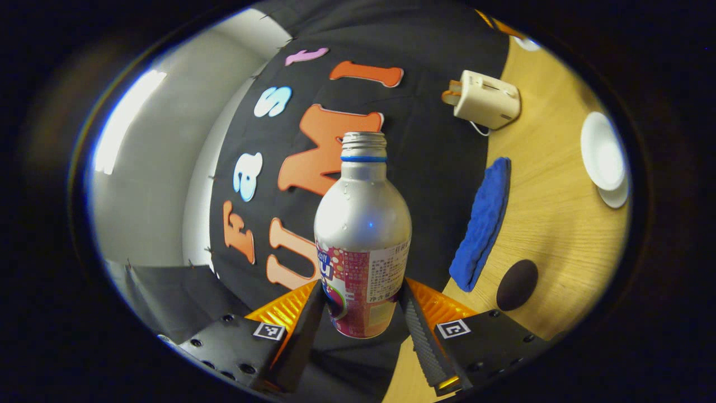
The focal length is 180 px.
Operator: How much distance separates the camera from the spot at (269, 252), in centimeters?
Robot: Estimated at 63.1 cm.
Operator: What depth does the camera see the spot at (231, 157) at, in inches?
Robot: Estimated at 29.7 in.
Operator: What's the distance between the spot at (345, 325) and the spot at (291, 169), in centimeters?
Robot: They're about 58.9 cm apart.
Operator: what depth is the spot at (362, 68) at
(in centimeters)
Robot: That's 53.3 cm.
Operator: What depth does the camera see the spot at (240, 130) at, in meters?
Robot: I'd estimate 0.750 m.
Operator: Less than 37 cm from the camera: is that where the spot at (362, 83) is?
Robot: no
